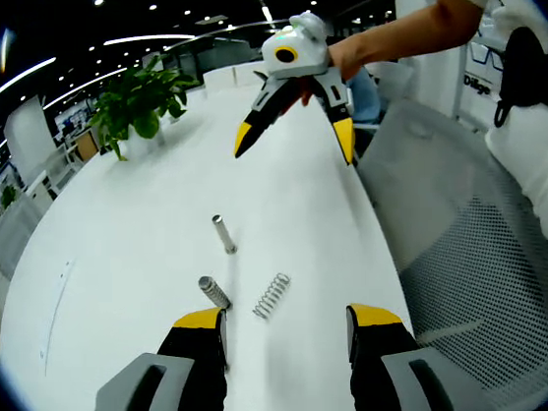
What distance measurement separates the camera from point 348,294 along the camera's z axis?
19.8cm

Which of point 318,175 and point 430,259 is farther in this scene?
point 318,175

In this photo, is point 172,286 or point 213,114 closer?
point 172,286

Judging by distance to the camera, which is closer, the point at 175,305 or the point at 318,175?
the point at 175,305

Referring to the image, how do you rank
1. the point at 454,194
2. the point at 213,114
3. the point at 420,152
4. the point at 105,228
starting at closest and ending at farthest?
1. the point at 454,194
2. the point at 420,152
3. the point at 105,228
4. the point at 213,114

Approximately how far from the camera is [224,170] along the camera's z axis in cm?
41.2

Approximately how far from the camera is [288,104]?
278 millimetres

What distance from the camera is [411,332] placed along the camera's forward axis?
14.9 cm

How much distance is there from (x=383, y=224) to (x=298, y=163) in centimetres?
19.5

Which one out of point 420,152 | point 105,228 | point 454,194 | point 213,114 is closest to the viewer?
point 454,194

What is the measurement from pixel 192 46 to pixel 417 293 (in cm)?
605.8

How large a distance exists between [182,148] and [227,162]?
0.210 m

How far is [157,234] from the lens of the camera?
11.87 inches

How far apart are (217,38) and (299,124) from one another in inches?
221.19

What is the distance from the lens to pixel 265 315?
0.635ft

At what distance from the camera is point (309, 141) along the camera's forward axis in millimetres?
465

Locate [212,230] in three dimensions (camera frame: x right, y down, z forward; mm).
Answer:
(-91, 36, 293)

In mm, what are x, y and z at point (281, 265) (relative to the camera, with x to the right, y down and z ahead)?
(9, 71, 237)

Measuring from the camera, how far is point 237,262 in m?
0.249

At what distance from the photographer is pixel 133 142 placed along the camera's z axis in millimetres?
522

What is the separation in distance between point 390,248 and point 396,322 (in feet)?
0.743

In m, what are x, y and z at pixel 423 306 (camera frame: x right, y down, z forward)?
(0.179, 0.121, 0.181)

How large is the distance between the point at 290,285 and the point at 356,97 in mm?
1040
